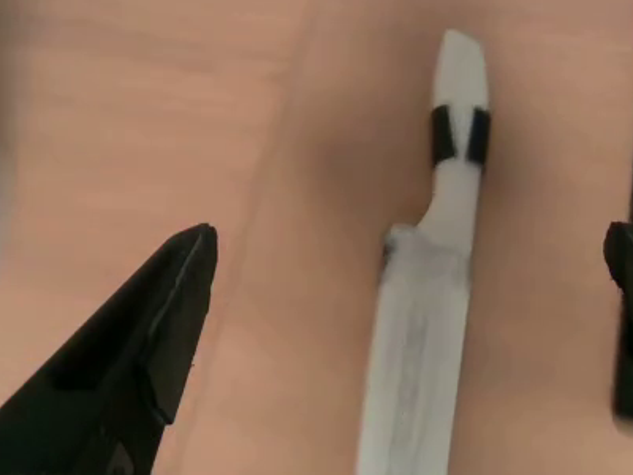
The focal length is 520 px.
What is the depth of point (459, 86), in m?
0.29
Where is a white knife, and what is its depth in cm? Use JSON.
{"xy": [418, 361], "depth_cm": 25.4}
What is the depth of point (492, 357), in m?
0.27
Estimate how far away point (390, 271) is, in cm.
27.1
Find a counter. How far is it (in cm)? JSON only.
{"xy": [189, 60], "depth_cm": 32.4}
